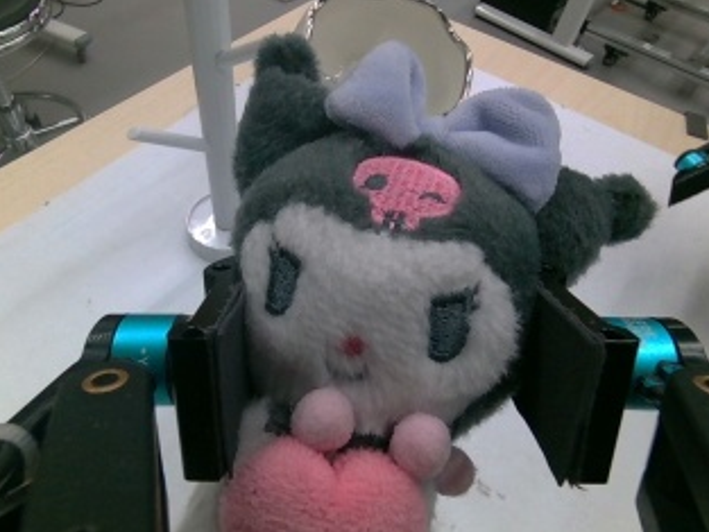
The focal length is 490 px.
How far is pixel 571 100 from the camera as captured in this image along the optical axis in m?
0.540

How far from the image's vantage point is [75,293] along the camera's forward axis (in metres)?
0.299

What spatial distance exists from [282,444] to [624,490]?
0.890 ft

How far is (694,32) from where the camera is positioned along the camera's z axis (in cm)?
208.4

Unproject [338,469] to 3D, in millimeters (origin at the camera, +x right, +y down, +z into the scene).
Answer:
(-2, 30, 73)

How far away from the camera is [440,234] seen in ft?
0.247

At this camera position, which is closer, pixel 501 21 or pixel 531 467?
pixel 531 467

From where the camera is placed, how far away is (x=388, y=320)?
7.4 centimetres

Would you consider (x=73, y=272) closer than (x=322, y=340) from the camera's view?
No

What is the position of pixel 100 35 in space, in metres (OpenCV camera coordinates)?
(-0.846, -0.771, 1.591)

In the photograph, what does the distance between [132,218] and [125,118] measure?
0.144 metres

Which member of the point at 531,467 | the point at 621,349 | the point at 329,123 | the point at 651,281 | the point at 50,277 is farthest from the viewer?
the point at 651,281

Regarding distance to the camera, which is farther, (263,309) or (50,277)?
(50,277)

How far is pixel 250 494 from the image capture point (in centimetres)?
6.9

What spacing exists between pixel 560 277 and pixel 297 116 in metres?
0.059

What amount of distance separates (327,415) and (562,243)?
0.175 ft

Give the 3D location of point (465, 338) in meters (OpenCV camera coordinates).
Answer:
(0.017, 0.011, 0.076)

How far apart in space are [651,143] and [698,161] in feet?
0.690

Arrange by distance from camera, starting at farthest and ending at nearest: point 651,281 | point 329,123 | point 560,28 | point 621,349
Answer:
point 560,28 > point 651,281 > point 329,123 > point 621,349

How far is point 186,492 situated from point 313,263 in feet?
0.662

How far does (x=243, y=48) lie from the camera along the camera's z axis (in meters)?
0.212

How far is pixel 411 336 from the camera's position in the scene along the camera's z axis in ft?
0.244

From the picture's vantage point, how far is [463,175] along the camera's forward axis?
3.23 inches
